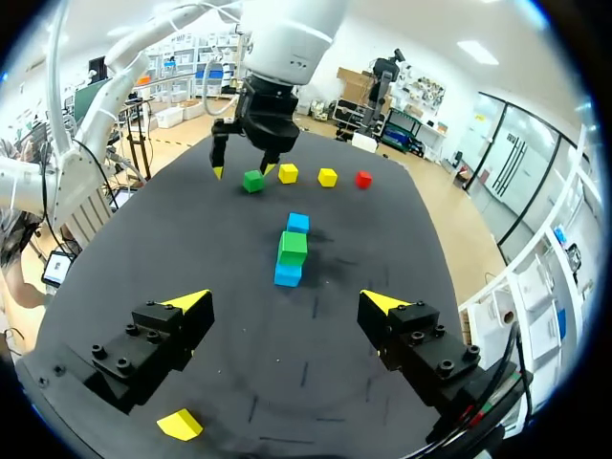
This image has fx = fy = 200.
With respect to the image's vertical axis, is the green cube @ (x=294, y=246) displaced down or up from the yellow cube @ (x=328, y=177)? Answer: down
Which direction on screen, down or up, brings the yellow cube @ (x=328, y=177) to the blue cube @ (x=288, y=276)? Answer: down
Is the width of the green cube @ (x=294, y=246) larger than 0.05 m? Write 1 for yes and 0 for no. Answer: 0
Okay, so there's the green cube @ (x=294, y=246). Is the yellow cube @ (x=328, y=177) farther from the camera than that, or closer? Answer: farther
In terms of distance from the camera, is the blue cube @ (x=288, y=276) closer or farther than the yellow cube @ (x=328, y=177)? Answer: closer
